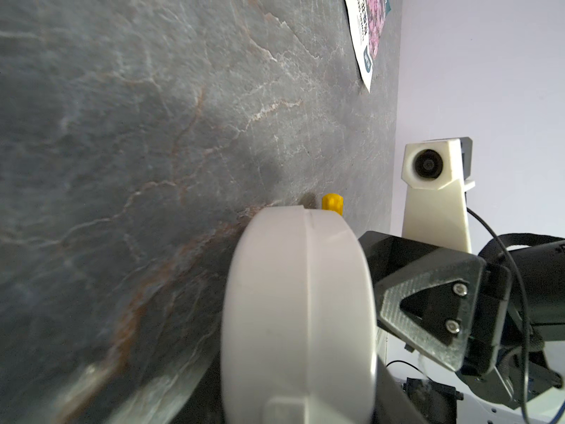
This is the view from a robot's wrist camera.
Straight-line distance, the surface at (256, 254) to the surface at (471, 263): 4.9 inches.
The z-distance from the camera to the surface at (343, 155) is 9.9 inches.
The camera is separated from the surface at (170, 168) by 3.6 inches.
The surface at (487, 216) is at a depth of 19.9 inches.
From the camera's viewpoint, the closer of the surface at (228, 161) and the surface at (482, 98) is the surface at (228, 161).
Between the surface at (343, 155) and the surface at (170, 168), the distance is 7.8 inches.
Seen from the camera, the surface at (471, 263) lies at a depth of 5.0 inches.
